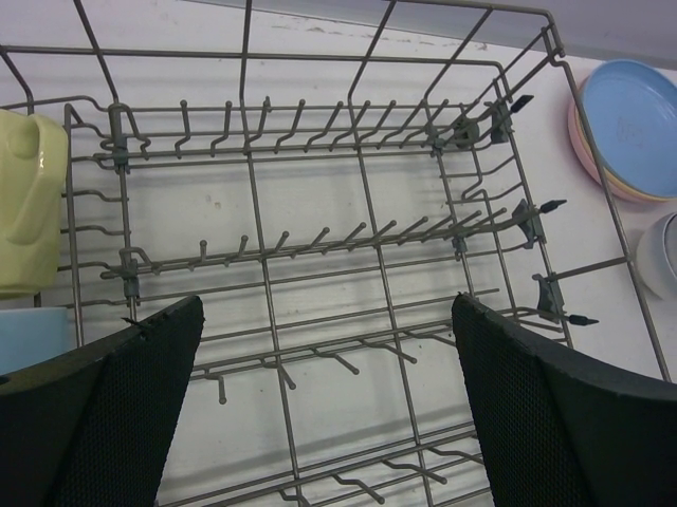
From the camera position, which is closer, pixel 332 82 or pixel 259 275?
pixel 259 275

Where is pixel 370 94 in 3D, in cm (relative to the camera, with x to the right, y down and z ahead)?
(3.0, -19.2, 48.6)

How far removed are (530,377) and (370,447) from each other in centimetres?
32.9

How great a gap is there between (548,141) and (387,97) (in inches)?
8.97

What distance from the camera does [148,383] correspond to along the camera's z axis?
0.105 metres

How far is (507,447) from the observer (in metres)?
0.097

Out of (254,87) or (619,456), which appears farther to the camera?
(254,87)

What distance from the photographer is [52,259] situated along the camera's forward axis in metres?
0.291

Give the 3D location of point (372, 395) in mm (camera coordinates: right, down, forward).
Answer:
(26, 133, 393)

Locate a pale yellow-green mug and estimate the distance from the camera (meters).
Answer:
(26, 202), 0.250 meters

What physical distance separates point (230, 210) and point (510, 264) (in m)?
0.317

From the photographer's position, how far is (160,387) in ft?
0.367

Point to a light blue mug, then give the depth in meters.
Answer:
(32, 336), 0.255 meters

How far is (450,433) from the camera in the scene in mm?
402

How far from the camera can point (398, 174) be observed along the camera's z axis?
0.466 metres

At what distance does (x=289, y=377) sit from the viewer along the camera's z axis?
0.358 metres

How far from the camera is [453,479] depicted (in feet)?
1.283

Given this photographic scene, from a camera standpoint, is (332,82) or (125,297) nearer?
(125,297)

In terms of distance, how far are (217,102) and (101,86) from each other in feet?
0.360
